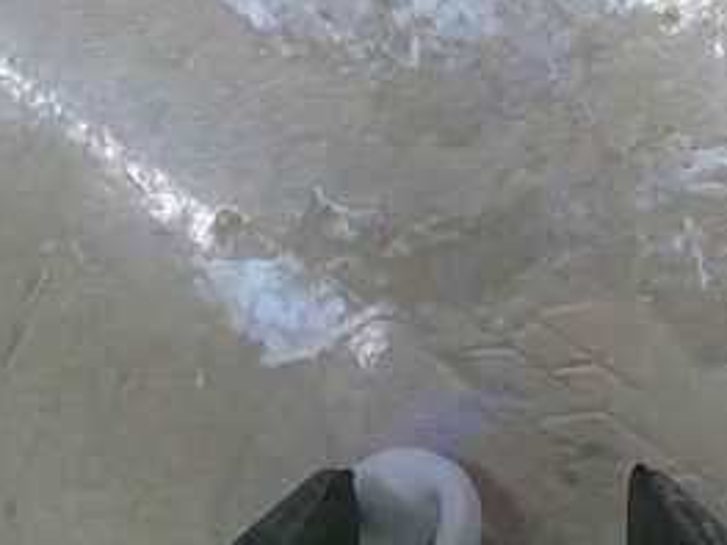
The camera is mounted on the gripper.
sensor-to-pixel (429,499) distance ... 15.8 centimeters
depth at pixel (34,131) ... 16.6 centimeters
depth of pixel (515,51) ... 15.0 centimeters
